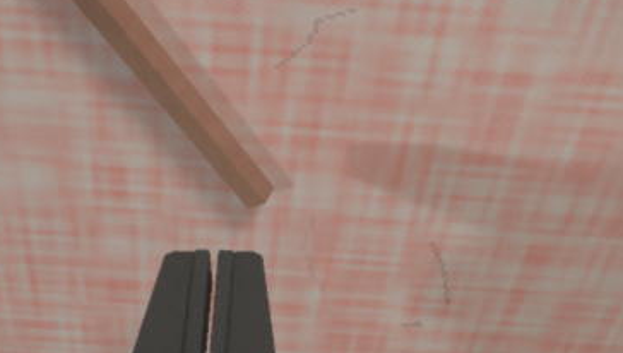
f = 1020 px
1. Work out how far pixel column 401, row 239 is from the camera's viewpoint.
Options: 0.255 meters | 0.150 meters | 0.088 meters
0.150 meters
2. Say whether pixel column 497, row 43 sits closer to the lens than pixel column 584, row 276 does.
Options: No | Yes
Yes
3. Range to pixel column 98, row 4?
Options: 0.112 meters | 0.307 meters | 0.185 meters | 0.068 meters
0.112 meters
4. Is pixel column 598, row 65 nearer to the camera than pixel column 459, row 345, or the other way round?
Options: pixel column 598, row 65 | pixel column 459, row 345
pixel column 598, row 65
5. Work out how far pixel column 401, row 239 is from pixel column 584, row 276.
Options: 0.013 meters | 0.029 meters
0.029 meters
